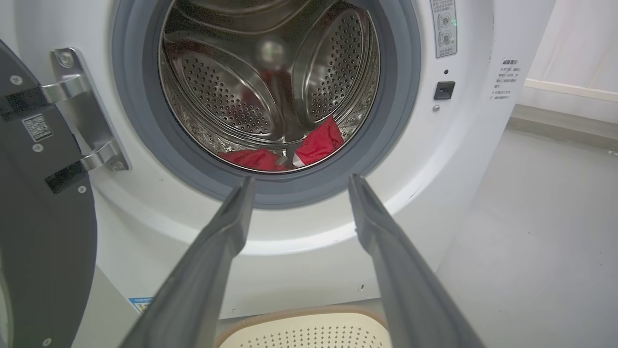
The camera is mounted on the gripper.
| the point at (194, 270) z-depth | 0.07 meters |
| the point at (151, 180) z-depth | 0.32 meters |
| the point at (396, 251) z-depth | 0.07 meters |
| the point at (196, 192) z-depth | 0.34 meters |
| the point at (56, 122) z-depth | 0.21 meters |
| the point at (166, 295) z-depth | 0.06 meters |
